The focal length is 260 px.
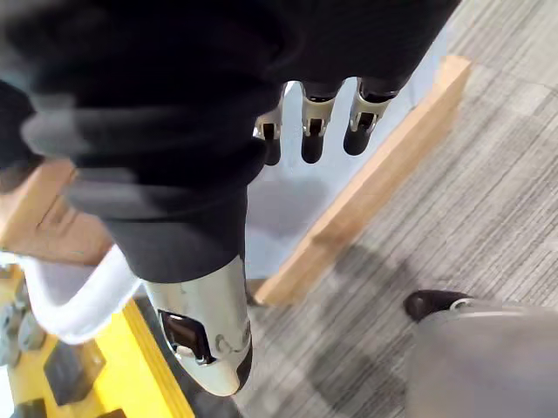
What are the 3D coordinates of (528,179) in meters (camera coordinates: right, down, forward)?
(0.485, -0.071, 0.500)

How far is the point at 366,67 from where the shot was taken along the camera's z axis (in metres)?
0.077

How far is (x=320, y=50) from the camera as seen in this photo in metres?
0.065

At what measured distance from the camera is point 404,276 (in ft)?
1.805

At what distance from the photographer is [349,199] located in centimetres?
44.9

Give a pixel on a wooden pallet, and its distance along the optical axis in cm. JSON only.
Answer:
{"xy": [366, 184], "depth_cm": 45.7}

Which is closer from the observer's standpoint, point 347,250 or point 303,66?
point 303,66

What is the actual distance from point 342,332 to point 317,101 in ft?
1.824

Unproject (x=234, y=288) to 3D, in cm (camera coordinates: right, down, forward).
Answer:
(-1.0, 1.8, 6.8)

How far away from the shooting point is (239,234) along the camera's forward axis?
65 millimetres

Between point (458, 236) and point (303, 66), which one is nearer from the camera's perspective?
point (303, 66)

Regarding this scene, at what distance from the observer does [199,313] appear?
64 mm

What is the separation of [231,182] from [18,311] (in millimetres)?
1012

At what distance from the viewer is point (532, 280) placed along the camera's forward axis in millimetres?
464

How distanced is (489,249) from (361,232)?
9.19 inches

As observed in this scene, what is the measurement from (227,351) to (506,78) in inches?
30.54

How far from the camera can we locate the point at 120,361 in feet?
1.809

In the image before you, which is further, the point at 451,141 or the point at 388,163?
the point at 451,141
